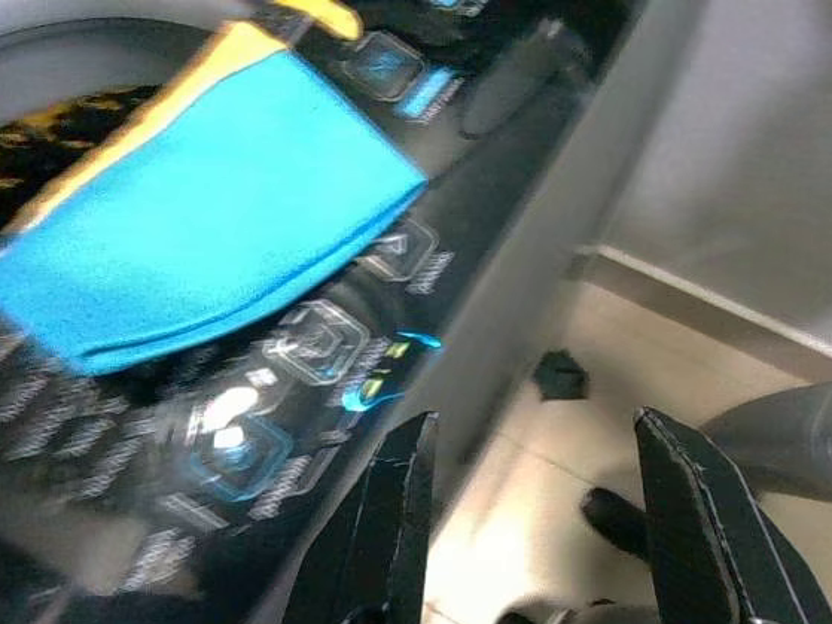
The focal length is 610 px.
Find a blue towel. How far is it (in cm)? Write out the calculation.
Position in the image: (268, 185)
Edge pixels: (50, 349), (358, 115)
Span in the image = sqrt((358 - 50)^2 + (349 - 115)^2) = 387 px
Actual span ≈ 9.7 cm
Distance from the camera = focal length * actual span / span in the image = 610 * 9.7 / 387 = 15.3 cm
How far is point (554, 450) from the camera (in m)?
0.861
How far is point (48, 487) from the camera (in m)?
0.133
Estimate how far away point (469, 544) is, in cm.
79.4
